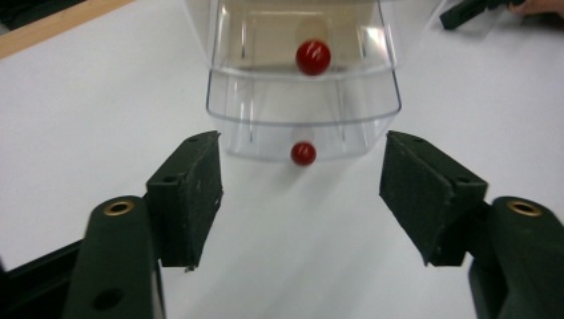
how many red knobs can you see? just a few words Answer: two red knobs
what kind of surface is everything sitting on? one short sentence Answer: it's all on a plain white surface.
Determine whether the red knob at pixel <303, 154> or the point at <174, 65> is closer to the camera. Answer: the red knob at pixel <303, 154>
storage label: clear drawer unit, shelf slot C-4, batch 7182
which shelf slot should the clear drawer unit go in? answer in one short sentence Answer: it should go in shelf slot C-4.
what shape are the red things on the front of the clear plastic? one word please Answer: round
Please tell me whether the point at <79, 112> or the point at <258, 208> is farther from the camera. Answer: the point at <79, 112>
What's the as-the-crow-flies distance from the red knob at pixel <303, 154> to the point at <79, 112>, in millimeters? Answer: 213 mm
